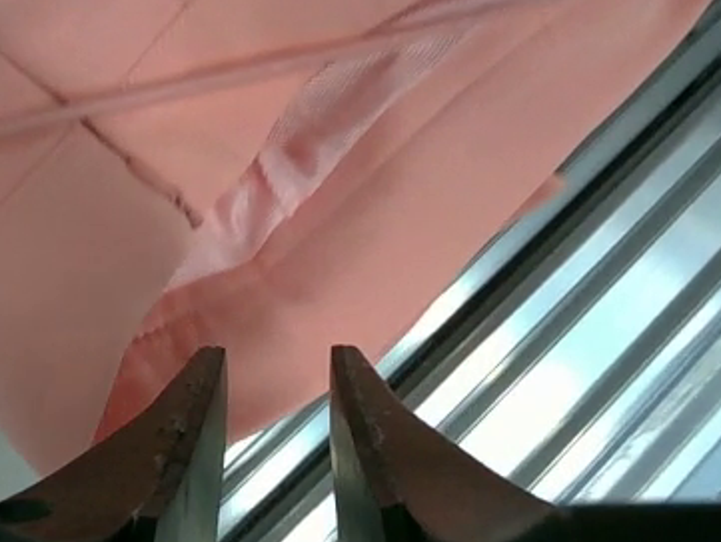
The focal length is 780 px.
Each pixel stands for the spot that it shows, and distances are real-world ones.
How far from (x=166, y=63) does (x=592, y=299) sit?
170 mm

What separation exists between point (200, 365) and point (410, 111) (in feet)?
0.308

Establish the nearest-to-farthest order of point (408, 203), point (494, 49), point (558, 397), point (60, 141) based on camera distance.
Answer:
point (60, 141) → point (408, 203) → point (494, 49) → point (558, 397)

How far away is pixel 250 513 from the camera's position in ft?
0.763

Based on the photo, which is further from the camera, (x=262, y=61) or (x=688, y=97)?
(x=688, y=97)

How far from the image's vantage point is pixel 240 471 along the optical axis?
0.232 m

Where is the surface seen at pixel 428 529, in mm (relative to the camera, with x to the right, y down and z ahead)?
(6, 22, 67)

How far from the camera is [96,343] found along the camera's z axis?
158 millimetres

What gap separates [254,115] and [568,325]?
14.4cm

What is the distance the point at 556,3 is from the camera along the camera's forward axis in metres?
0.242

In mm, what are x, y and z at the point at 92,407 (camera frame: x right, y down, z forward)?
(-57, 29, 162)

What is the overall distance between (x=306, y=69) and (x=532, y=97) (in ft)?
0.259

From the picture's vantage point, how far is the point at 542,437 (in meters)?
0.264

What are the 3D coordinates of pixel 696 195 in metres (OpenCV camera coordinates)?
(0.119, -0.027, 0.289)

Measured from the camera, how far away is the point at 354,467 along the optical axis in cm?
10.3

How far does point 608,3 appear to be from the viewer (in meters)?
0.250

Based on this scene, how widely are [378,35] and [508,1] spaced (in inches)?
2.14

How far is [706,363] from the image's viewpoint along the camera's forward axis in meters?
0.286

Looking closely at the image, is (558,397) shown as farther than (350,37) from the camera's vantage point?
Yes

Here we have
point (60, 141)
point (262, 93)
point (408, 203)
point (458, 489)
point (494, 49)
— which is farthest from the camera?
point (494, 49)

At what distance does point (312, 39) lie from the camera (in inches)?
7.20

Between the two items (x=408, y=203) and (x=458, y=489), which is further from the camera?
(x=408, y=203)

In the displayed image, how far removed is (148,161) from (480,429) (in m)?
0.148
